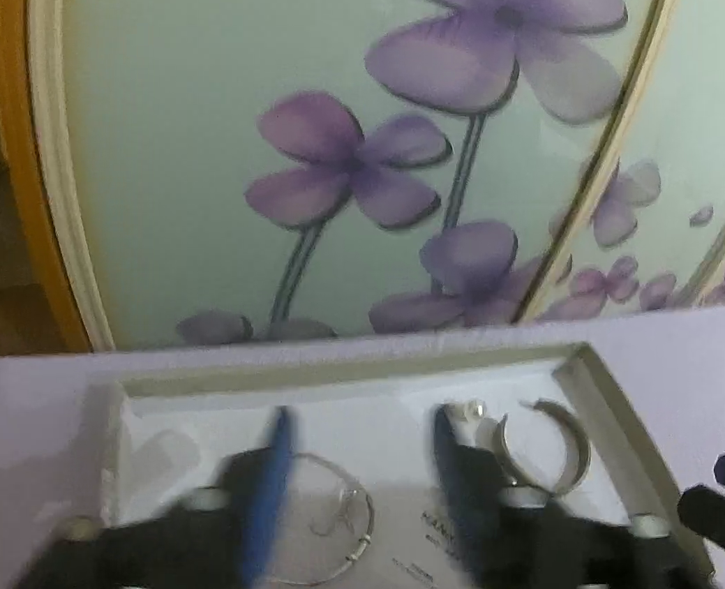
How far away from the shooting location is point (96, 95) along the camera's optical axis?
15.15 inches

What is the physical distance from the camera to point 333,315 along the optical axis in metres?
0.74

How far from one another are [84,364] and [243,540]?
0.20 metres

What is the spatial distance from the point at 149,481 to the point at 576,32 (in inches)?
27.03

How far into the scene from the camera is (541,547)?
0.06 m

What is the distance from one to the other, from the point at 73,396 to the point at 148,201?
372mm

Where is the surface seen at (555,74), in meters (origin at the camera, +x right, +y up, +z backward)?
(0.277, 0.321, -0.516)

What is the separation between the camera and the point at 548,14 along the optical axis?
1.470ft

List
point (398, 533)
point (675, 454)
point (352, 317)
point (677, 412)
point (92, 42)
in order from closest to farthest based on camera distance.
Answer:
point (398, 533), point (675, 454), point (677, 412), point (92, 42), point (352, 317)

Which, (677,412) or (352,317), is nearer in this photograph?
(677,412)

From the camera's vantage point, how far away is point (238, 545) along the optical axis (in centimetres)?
6.8

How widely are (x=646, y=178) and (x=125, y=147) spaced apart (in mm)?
946

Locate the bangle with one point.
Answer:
[328,518]

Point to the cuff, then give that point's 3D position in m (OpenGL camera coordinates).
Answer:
(544,449), at (0.111, -0.093, -0.232)

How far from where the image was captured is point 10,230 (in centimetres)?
139.8

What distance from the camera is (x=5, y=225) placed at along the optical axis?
141.1cm

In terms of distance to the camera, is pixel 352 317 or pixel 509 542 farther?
pixel 352 317

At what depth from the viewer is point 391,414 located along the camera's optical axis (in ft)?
0.76

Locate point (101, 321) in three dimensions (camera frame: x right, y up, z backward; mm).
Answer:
(-413, -38, -588)
